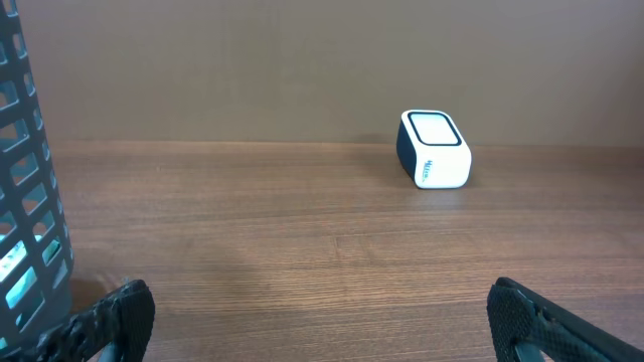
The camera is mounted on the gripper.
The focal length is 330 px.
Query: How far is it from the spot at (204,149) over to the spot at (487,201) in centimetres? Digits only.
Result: 47.4
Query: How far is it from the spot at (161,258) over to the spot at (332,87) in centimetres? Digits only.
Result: 39.7
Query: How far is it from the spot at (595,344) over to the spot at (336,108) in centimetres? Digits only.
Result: 57.1
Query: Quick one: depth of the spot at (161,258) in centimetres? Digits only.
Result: 34.6
